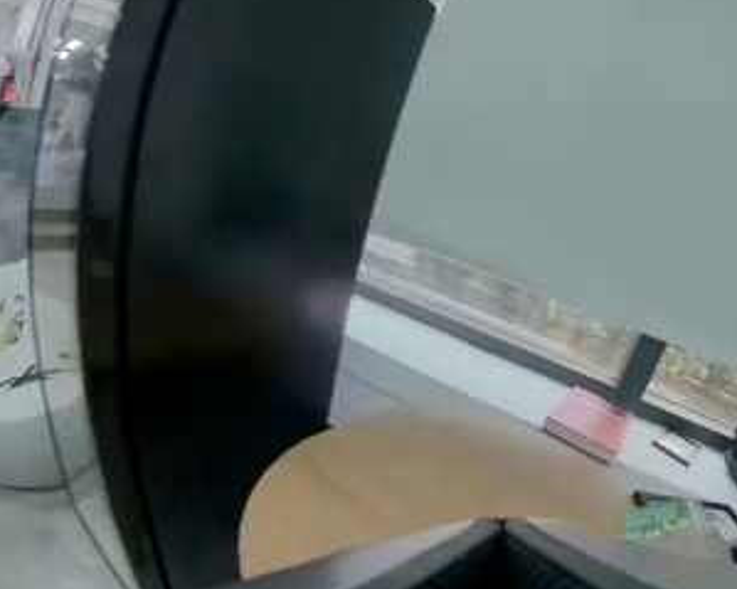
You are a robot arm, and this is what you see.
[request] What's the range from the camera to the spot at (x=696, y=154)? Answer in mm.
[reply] Around 598 mm
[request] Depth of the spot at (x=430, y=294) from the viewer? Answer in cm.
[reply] Around 125.4 cm
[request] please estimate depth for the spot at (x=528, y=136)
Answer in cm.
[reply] Around 80.8 cm
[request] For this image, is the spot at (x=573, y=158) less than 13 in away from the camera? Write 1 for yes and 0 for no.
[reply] 0
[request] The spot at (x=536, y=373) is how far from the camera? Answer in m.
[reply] Around 0.939 m
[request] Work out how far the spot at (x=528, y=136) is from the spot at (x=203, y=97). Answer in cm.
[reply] Around 72.9 cm
